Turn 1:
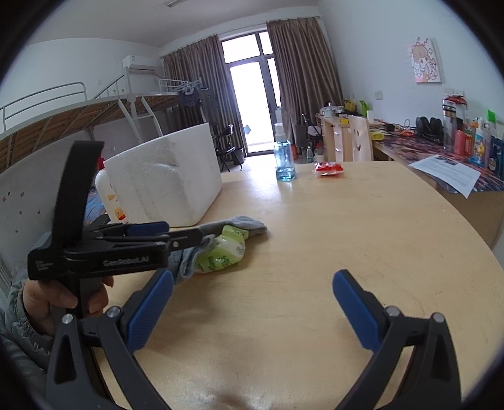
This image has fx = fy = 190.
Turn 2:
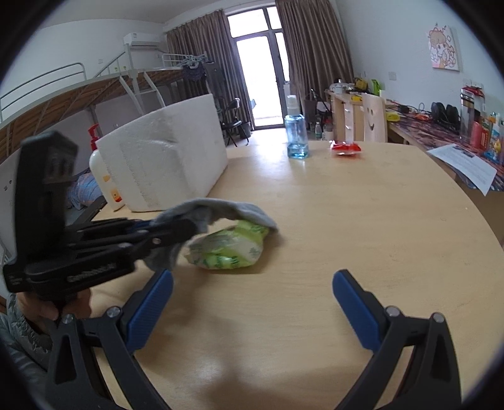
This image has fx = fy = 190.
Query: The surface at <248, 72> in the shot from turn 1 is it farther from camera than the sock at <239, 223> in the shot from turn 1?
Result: yes
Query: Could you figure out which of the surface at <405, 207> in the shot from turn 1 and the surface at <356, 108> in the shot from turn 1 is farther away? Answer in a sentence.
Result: That's the surface at <356, 108> in the shot from turn 1.
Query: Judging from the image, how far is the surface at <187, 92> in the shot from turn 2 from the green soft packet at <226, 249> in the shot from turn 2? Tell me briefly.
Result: Just about 417.5 cm.
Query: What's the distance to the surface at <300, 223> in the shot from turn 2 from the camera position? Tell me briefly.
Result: About 22.7 cm from the camera.
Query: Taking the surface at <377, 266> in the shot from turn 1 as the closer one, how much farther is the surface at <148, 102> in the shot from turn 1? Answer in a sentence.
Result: I'd say 190.7 cm.
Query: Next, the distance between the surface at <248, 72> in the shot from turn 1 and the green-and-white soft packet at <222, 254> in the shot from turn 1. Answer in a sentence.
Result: It comes to 395.8 cm.
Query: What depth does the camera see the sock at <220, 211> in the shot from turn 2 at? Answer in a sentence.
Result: It's roughly 18.4 cm from the lens.
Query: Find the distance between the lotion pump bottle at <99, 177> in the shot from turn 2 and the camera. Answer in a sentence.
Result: It's roughly 31.3 cm from the lens.
